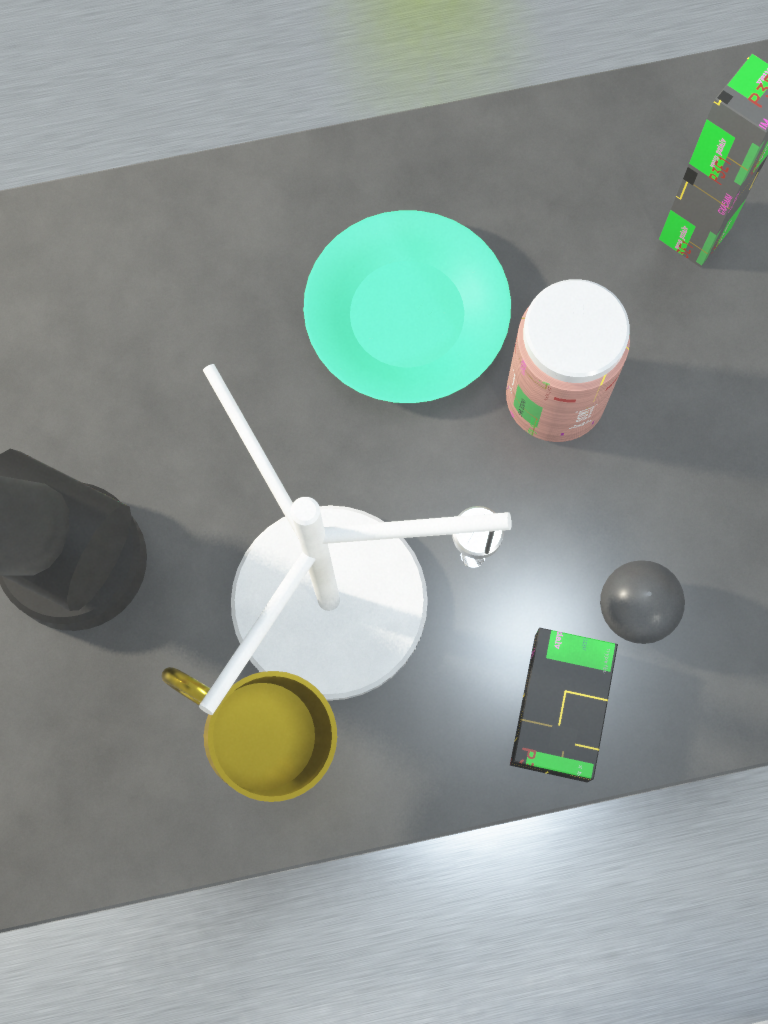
The distance from the camera to the ball seen at <642, 602> comes out to 93 cm.
The distance from the camera to the spot at pixel <478, 268> comes out to 104 cm.
The distance from the camera to the spot at pixel <311, 818> comes out to 95 cm.
